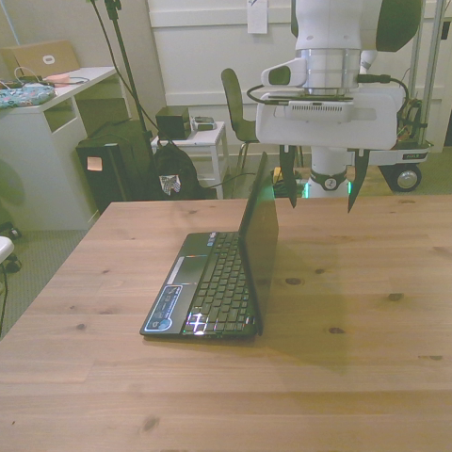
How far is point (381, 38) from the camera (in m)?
0.523
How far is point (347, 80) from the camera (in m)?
0.471
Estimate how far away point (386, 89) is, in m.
0.483
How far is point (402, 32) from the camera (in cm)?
51.1
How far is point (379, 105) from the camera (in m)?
0.484
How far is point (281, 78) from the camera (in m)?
0.492
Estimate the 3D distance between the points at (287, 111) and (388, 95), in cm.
13.7
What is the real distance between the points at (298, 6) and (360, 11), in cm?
7.5
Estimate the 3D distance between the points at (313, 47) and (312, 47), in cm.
0.1
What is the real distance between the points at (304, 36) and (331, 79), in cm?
6.4
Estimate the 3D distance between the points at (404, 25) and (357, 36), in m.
0.092
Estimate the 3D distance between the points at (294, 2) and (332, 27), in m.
0.096
